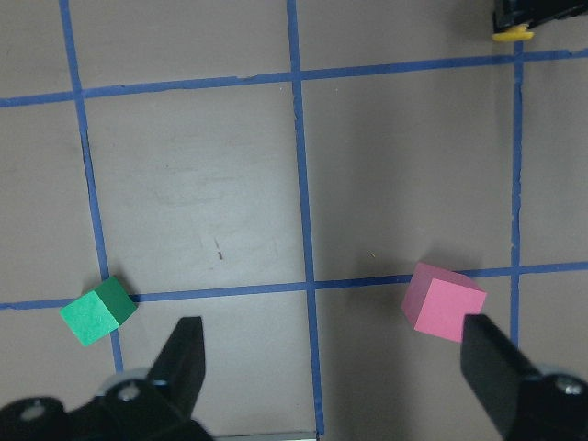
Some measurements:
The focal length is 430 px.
Question: For a person facing the camera, which one is on their right, the green cube @ (95, 314) or the pink cube @ (439, 298)?
(A) the green cube
(B) the pink cube
Answer: (A)

Question: If the camera were pointing due north, would the pink cube @ (439, 298) be east or west of the green cube @ (95, 314)?
(A) west
(B) east
Answer: (B)

